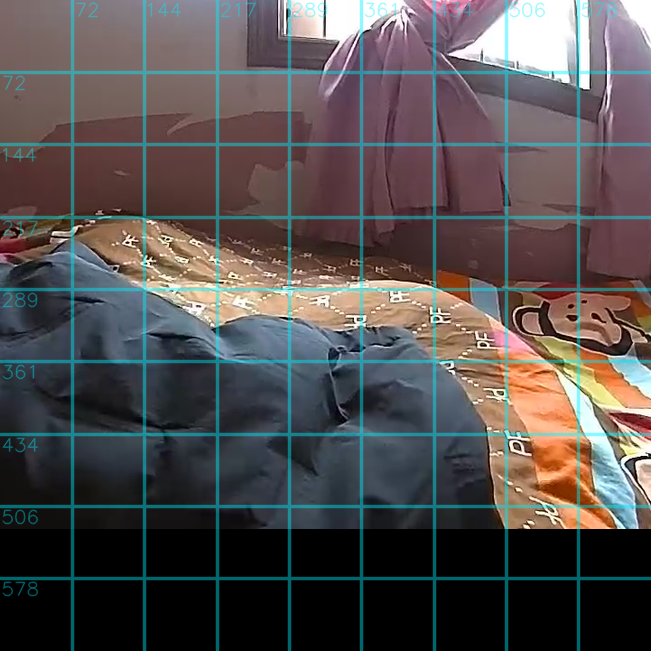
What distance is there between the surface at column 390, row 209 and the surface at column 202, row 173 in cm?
44.6
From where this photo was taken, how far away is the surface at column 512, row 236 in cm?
127.9
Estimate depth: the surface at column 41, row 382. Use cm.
26.3
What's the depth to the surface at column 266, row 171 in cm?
129.5
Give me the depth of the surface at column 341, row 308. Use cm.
70.4
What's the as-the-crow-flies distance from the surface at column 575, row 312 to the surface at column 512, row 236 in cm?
27.3
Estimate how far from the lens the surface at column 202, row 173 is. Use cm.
129.9
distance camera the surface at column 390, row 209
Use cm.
119.1
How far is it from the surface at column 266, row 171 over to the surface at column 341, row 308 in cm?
66.8
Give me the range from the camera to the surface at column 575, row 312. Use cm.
106.1
